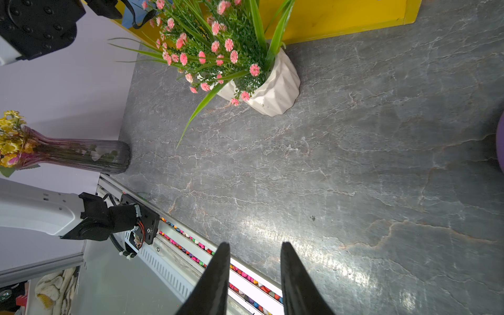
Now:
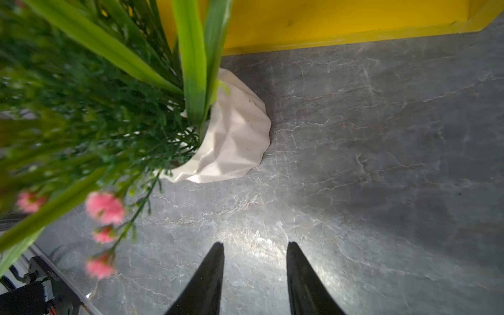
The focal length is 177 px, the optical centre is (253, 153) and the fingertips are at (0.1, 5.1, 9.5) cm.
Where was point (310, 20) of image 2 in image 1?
[324, 22]
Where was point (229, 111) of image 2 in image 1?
[282, 62]
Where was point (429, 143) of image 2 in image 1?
[387, 81]
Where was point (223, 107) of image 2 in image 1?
[280, 59]
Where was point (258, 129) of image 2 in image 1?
[295, 80]
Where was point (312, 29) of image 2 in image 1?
[326, 27]
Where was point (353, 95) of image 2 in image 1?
[348, 61]
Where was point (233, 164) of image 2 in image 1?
[280, 95]
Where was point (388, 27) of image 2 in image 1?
[366, 23]
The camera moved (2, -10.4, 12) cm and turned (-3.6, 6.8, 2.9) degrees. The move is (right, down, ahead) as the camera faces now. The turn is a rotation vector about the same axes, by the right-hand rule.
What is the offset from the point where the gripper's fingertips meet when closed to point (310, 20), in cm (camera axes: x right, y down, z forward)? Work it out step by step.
Match in image 1: (324, 22)
Lens distortion: small, but non-square pixels can throw off triangulation
Depth by eye ≈ 15.1 cm
Right of the camera ≈ 4.9 cm
Down from the camera ≈ -10.6 cm
Offset = (right, down, depth) - fingertips = (4.9, -10.6, 15.1) - (0.1, 5.1, 9.5) = (4.8, -15.7, 5.6) cm
Between the fingers? no
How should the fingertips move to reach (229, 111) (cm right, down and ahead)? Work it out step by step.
Match in image 1: (282, 62)
Lens distortion: small, but non-square pixels can throw off triangulation
Depth by eye ≈ 10.9 cm
Right of the camera ≈ -1.4 cm
Down from the camera ≈ -2.4 cm
Offset = (right, down, depth) - fingertips = (-1.4, -2.4, 10.9) - (0.1, 5.1, 9.5) = (-1.5, -7.5, 1.4) cm
Between the fingers? no
